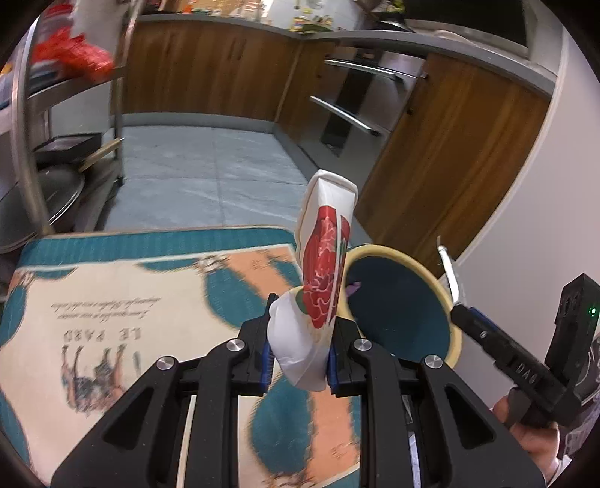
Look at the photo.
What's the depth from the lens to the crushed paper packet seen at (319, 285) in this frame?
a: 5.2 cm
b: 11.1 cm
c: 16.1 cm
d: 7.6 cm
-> d
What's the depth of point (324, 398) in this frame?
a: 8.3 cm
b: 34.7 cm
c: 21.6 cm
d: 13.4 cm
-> c
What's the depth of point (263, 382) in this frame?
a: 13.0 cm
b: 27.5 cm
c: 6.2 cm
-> c
